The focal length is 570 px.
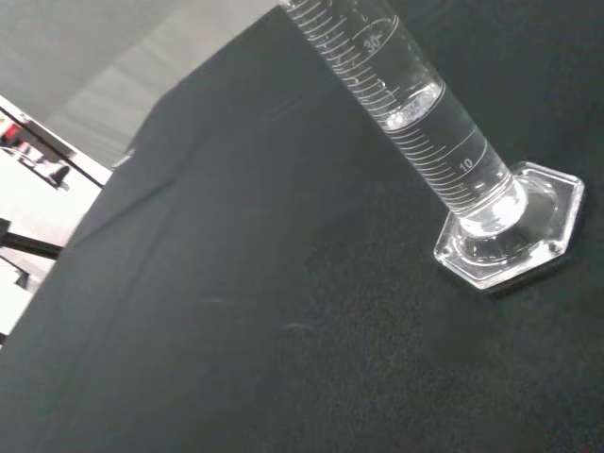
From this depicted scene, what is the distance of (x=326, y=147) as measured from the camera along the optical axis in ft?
1.31

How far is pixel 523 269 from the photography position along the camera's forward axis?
8.28 inches

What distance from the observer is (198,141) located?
0.63m

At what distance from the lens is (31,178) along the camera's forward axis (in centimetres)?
263.5

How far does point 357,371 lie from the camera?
0.24 meters

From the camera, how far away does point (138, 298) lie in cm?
45.7

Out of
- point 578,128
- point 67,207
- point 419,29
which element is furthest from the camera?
point 67,207

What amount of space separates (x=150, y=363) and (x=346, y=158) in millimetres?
183

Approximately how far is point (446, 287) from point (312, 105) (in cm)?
26.7

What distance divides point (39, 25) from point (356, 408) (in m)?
2.01

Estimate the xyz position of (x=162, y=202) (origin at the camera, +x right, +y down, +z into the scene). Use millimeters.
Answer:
(-142, -25, 578)

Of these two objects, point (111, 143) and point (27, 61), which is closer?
point (27, 61)

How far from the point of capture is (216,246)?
1.372 ft

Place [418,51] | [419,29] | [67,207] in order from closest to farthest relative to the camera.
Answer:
[418,51] → [419,29] → [67,207]

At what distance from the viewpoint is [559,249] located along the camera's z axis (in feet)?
0.68

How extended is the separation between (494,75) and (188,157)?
0.38 metres

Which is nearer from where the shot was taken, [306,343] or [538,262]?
[538,262]

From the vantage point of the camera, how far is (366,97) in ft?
0.63

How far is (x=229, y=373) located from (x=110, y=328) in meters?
0.19

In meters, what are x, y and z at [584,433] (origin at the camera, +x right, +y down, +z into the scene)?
(0.079, 0.058, 0.164)

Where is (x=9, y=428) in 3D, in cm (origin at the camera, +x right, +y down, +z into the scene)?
(-23.6, 16.2, 46.7)

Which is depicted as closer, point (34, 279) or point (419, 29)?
point (419, 29)

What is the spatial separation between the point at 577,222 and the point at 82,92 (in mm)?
2121
